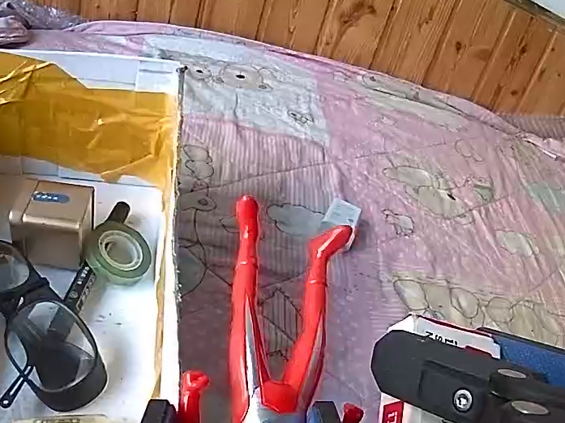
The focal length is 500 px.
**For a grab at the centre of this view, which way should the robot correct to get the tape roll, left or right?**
Left

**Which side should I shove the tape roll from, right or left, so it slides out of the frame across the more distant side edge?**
Left

